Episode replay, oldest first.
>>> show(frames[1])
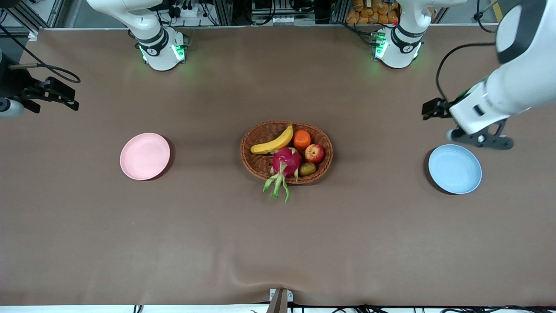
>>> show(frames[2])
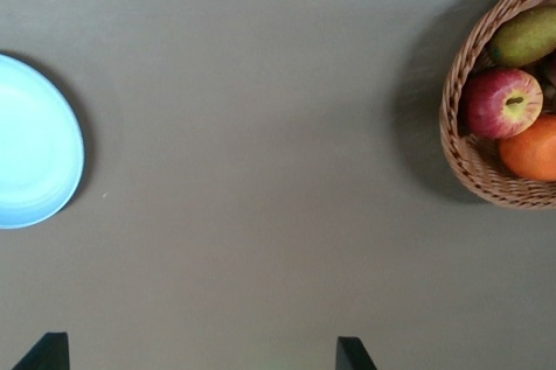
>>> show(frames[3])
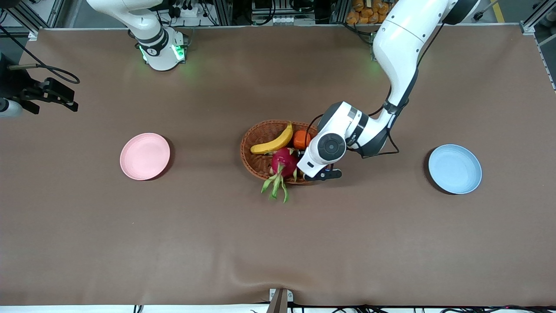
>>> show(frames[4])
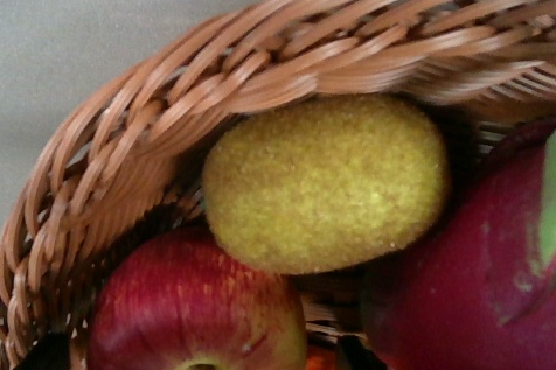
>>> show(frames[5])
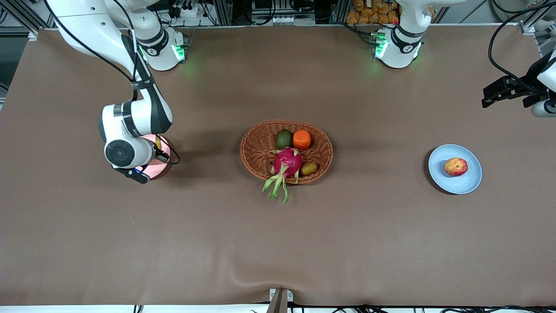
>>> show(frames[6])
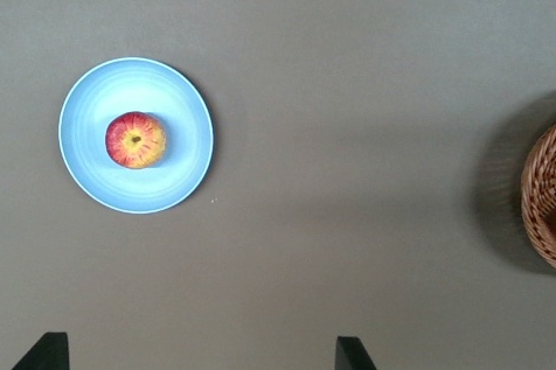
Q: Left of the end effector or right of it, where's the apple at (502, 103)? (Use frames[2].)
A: right
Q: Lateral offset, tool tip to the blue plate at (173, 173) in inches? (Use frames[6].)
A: left by 2.6
